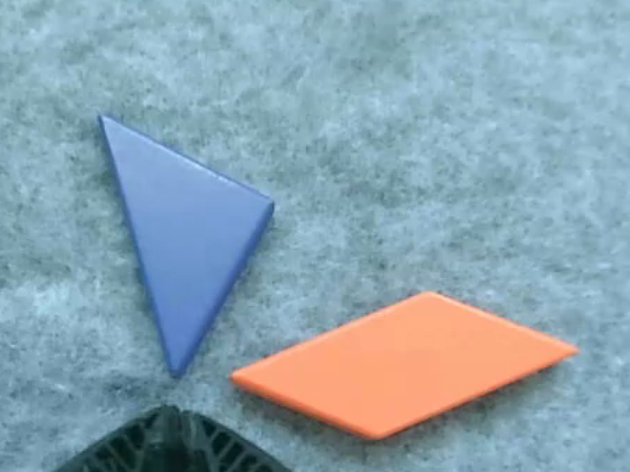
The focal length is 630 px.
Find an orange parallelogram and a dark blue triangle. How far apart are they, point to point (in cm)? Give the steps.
Orange parallelogram: at (401, 360), depth ≈ 13.5 cm
Dark blue triangle: at (183, 235), depth ≈ 14.3 cm
Offset across the image ≈ 5.5 cm
Depth offset = 14.3 - 13.5 = 0.8 cm
Distance = √(offset across the image² + depth offset²) = √(5.5² + 0.8²) = 5.6 cm
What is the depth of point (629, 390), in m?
0.141
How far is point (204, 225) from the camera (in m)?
0.143
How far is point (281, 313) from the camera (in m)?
0.146
